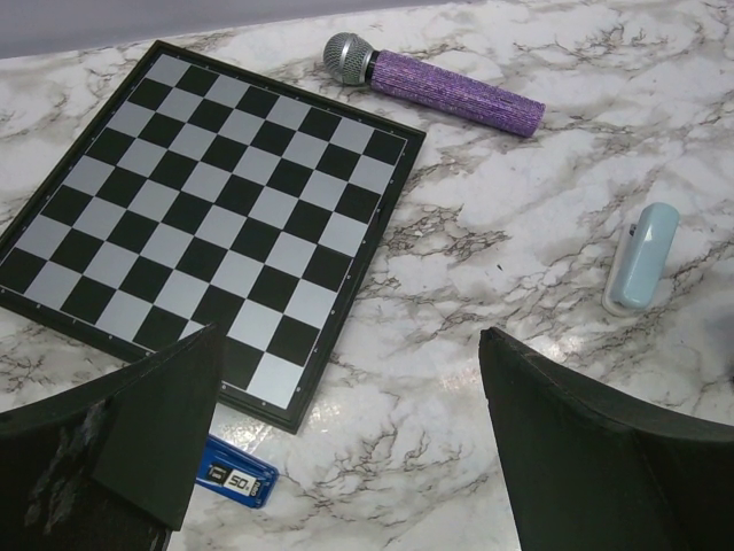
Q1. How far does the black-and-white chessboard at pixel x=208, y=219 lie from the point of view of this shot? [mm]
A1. Approximately 416 mm.

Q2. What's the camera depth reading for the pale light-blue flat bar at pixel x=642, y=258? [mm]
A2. Approximately 396 mm.

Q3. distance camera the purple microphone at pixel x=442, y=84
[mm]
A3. Approximately 466 mm.

